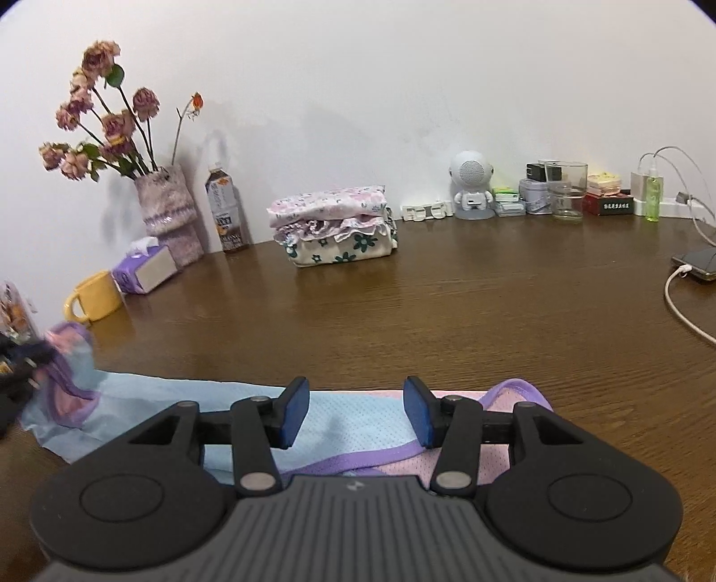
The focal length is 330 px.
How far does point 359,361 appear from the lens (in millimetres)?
284

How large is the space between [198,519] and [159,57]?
38.42 inches

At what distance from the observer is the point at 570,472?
2.01 inches

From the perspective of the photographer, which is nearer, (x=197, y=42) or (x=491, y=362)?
(x=491, y=362)

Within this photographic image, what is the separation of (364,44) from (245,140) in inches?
13.36

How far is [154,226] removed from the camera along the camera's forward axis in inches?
25.51

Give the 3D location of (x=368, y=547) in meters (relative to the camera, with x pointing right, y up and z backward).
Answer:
(0.002, -0.037, -0.041)

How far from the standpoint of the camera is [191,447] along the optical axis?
6.7 cm

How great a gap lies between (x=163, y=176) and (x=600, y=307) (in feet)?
2.66

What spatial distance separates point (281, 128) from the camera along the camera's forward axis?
64.3 cm

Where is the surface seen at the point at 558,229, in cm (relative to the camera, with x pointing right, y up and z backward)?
(34.2, 12.4, -48.5)

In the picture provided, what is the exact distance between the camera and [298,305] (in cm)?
40.7

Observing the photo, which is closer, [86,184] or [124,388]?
[124,388]

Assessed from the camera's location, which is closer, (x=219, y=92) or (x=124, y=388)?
(x=124, y=388)

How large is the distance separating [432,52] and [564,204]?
39.8cm

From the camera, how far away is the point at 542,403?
0.19 m

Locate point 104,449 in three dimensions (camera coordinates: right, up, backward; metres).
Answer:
(-0.056, -0.033, -0.053)

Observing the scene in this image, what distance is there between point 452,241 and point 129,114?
685 millimetres

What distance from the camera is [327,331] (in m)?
0.34

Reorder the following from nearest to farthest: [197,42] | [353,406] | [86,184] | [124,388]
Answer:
[353,406], [124,388], [197,42], [86,184]

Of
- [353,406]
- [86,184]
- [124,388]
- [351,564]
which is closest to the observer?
[351,564]

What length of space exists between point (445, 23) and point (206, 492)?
77.3cm

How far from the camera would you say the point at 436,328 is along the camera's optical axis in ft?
1.00
